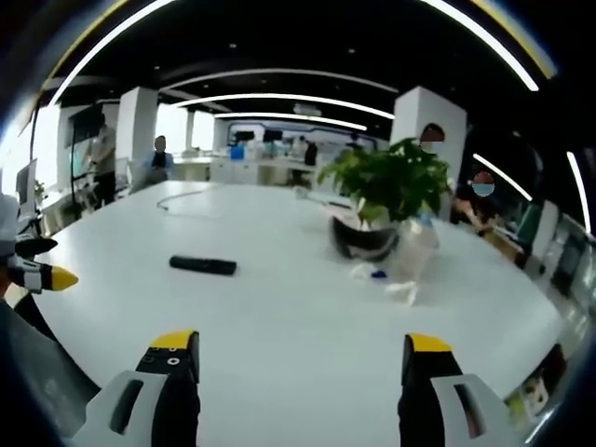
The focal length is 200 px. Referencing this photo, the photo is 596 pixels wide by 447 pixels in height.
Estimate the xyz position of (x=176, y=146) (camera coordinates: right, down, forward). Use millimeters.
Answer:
(-3125, -2380, 3871)

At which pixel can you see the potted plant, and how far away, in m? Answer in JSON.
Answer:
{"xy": [384, 196], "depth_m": 0.434}

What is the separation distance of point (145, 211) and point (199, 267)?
0.507 meters

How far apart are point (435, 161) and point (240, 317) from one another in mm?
558

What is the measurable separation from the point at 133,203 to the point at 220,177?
203.6cm

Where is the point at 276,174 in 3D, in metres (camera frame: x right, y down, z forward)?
(-0.435, -1.217, 3.492)

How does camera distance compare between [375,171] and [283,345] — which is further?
[375,171]

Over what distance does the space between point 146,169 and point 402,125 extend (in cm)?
367.7

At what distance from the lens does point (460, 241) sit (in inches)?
28.57

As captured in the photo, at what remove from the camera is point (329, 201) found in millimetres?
963

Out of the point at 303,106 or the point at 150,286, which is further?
the point at 303,106

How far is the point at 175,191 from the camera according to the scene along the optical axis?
88.1 cm

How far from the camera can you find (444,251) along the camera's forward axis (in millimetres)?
586

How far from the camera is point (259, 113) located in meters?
4.396

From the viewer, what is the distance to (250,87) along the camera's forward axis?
339.5 cm

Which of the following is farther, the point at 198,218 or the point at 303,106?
the point at 303,106

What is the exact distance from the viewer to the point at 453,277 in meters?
0.430

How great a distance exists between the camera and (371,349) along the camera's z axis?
0.782 ft
